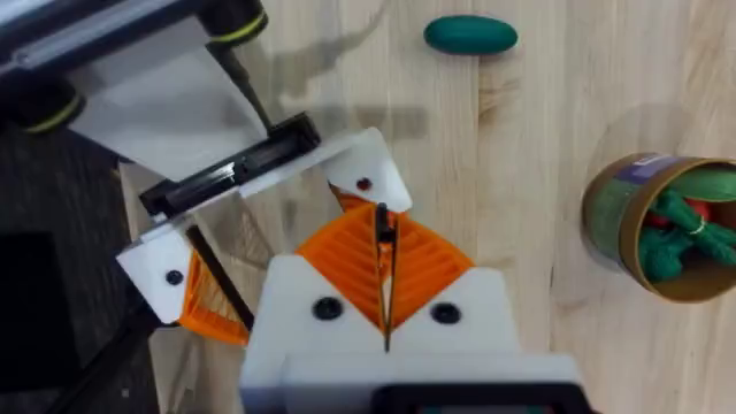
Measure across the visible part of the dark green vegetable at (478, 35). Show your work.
True size: about 8.7 cm
Endpoints: (424, 35), (516, 35)
Apparent size = 516 - 424 = 92 px
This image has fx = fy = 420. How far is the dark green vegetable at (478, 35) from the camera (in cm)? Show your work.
Depth = focal length * true size / apparent size = 420 * 8.7 / 92 = 39.7 cm
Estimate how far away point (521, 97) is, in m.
0.44
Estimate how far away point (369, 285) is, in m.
0.16
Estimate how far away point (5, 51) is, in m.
0.11
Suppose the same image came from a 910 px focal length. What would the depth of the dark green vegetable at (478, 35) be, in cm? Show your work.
Depth = focal length * true size / apparent size = 910 * 8.7 / 92 = 86.1 cm
